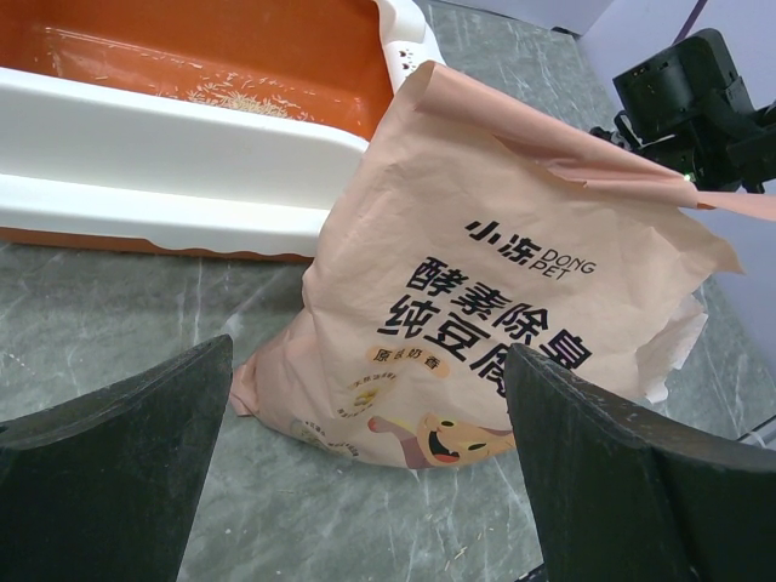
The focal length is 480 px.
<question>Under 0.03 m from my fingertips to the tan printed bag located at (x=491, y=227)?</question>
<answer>no</answer>
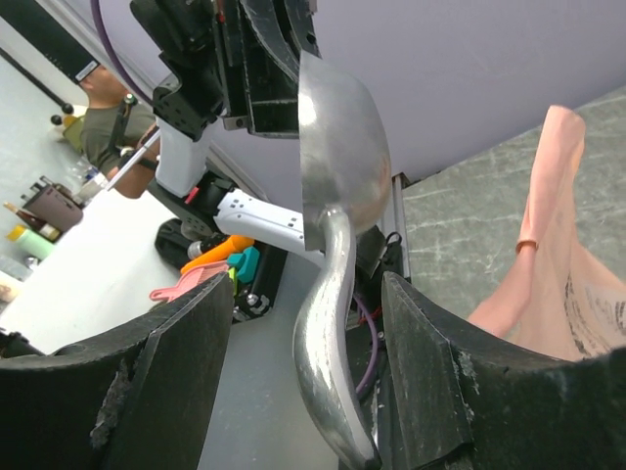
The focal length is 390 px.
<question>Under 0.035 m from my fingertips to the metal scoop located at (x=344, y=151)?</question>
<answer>no</answer>
